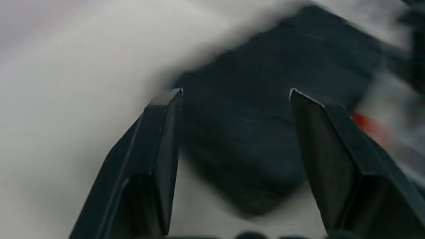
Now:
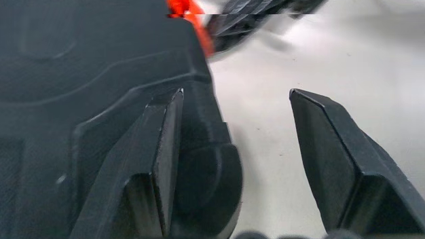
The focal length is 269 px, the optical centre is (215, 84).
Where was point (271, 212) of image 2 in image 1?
hidden
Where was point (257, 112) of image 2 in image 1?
hidden
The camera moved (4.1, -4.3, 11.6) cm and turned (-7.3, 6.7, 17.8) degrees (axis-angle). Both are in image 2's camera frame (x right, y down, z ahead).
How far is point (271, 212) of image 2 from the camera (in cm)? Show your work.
Match in image 1: hidden, so can't triangulate
Estimated depth ≈ 12.7 cm
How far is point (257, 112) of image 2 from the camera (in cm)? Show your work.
Match in image 1: hidden, so can't triangulate
Estimated depth ≈ 15.9 cm
